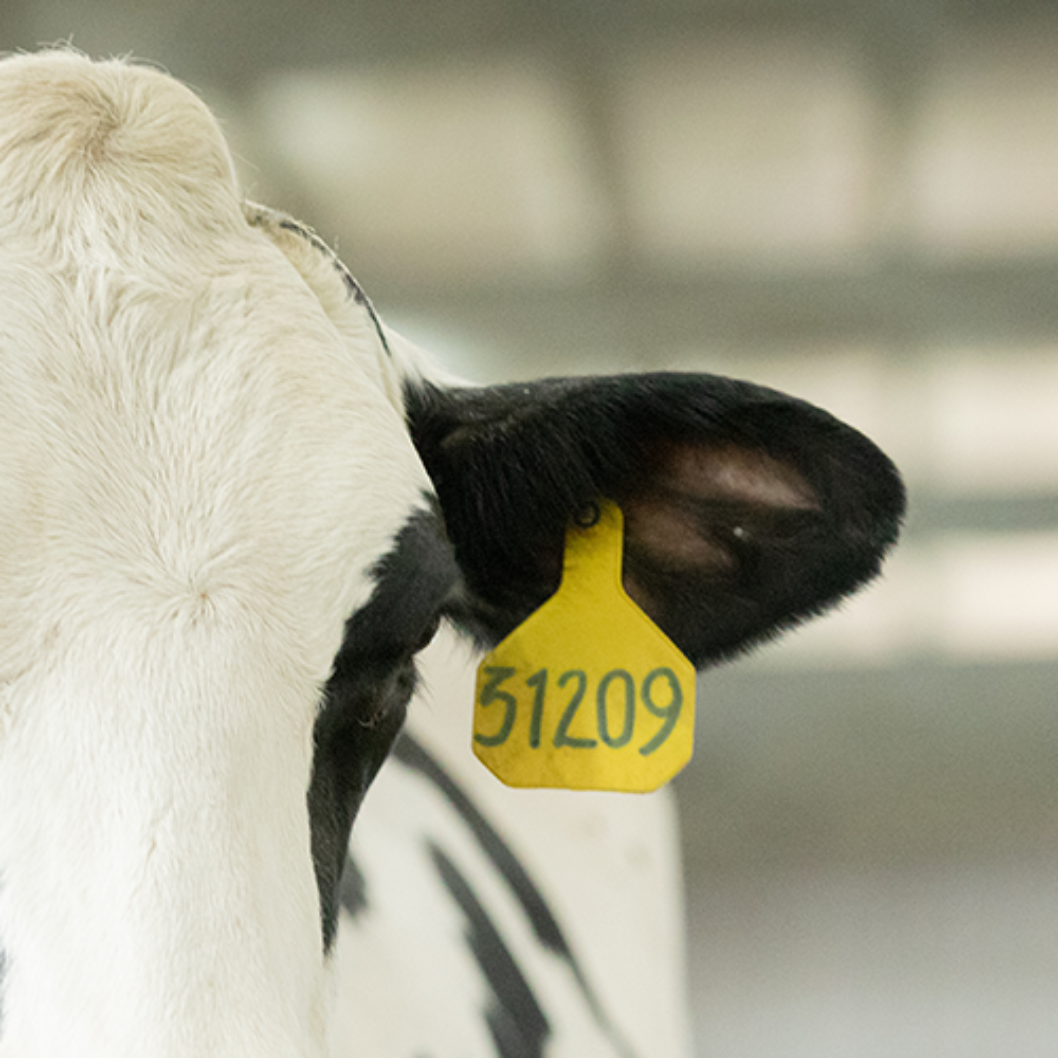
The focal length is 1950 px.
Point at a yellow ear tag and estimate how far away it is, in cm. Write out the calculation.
Pixel: (587, 684)
Edge pixels: (574, 788), (608, 502)
Apparent span = sqrt((608 - 574)^2 + (788 - 502)^2) = 288 px
True span ≈ 10.0 cm
Distance from the camera = focal length * true span / apparent span = 1950 * 10.0 / 288 = 67.7 cm
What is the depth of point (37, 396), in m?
0.528
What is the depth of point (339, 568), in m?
0.544
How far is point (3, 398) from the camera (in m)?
0.524
